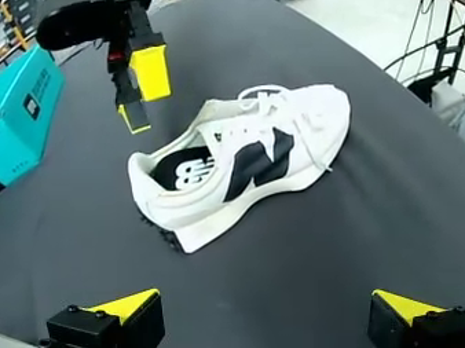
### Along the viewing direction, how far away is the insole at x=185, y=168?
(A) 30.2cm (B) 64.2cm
A

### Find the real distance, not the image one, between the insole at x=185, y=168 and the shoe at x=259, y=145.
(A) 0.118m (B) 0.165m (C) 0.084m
C

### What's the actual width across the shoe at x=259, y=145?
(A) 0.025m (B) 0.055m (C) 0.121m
C

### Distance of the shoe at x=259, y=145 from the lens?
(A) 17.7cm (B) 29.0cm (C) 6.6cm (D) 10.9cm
B

